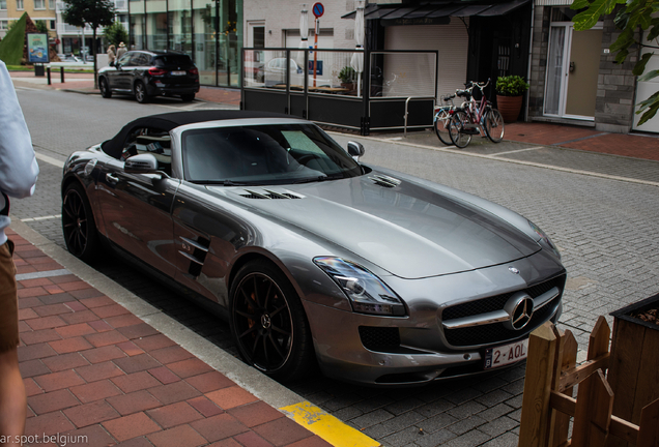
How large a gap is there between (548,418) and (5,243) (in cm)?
192

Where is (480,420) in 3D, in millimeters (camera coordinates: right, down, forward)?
(756, 990, 3277)

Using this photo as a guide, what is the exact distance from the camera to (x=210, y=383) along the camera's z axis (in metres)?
3.31

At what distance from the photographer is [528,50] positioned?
17516 mm

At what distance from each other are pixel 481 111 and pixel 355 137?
2948 millimetres

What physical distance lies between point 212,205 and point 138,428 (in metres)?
1.58

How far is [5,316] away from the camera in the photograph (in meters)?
2.05

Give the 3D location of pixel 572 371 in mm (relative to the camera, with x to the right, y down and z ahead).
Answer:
(880, 538, 2367)

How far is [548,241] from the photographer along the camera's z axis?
4242 mm

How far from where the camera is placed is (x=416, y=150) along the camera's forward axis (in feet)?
44.6

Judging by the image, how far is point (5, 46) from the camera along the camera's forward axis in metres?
1.54

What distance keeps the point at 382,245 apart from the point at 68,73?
43760 mm

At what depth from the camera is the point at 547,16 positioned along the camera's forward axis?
56.4 ft

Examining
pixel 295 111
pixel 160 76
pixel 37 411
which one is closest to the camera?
pixel 37 411

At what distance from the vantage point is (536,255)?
3818mm

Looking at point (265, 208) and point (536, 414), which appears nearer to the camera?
point (536, 414)

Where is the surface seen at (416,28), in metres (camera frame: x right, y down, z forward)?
(2.85, -6.44, 21.55)

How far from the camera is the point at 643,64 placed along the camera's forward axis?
243cm

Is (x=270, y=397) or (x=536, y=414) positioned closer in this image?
(x=536, y=414)

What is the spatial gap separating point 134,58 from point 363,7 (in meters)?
8.98

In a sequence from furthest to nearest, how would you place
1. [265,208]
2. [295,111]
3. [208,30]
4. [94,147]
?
1. [208,30]
2. [295,111]
3. [94,147]
4. [265,208]

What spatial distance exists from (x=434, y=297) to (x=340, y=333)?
0.50 metres

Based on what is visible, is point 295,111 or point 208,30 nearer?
point 295,111
